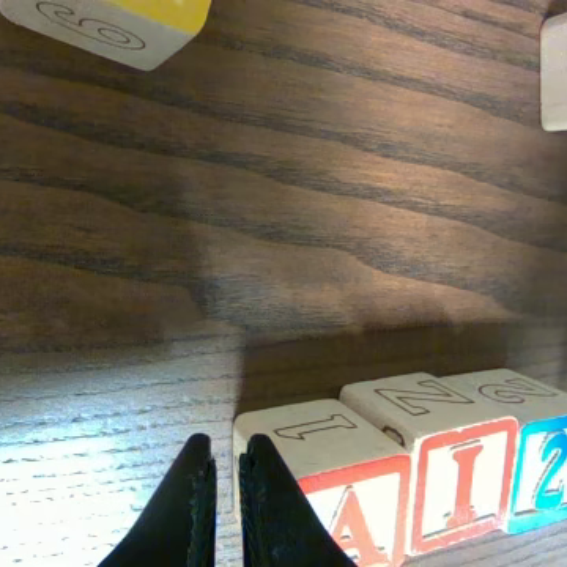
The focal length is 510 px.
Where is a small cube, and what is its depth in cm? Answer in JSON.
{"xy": [348, 463], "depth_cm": 10.2}
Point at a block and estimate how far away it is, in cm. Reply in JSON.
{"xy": [446, 426], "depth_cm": 11.1}
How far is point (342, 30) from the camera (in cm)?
11.5
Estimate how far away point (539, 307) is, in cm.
15.5
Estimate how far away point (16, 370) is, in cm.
10.4
